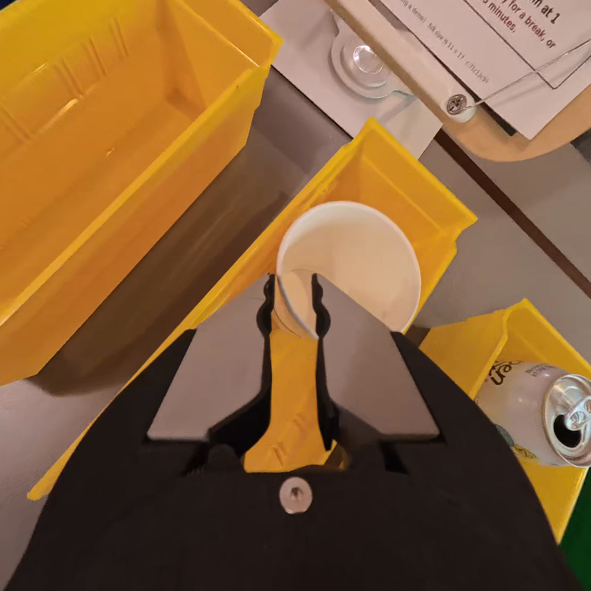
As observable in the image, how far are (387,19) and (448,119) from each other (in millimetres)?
78

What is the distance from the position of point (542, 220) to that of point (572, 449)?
31.6 cm

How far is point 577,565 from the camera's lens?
0.731 feet

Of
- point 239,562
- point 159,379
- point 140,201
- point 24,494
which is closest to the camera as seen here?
point 239,562

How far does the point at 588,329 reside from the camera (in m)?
0.356

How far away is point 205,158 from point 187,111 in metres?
0.100

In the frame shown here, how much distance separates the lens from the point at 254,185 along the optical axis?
27.6cm

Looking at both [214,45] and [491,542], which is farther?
[214,45]

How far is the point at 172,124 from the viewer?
0.265m

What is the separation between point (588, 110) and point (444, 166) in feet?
0.523

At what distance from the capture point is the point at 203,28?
20.6cm

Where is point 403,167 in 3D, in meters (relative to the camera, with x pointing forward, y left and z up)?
(0.205, -0.078, 0.091)

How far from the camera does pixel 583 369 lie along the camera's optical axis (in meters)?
0.206

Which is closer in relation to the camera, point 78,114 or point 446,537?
point 446,537

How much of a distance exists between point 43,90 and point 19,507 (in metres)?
0.279

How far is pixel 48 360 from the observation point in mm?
206

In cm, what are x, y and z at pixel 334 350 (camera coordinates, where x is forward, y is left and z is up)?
(8.6, -1.2, -1.7)

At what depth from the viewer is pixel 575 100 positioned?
18.5 cm

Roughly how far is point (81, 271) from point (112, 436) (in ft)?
0.438

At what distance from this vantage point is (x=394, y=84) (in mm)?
331

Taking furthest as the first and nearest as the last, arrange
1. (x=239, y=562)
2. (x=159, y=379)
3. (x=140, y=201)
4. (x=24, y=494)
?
(x=24, y=494), (x=140, y=201), (x=159, y=379), (x=239, y=562)

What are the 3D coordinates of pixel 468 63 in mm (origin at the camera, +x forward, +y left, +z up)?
(190, -114, 153)

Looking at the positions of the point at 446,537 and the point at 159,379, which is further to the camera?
the point at 159,379
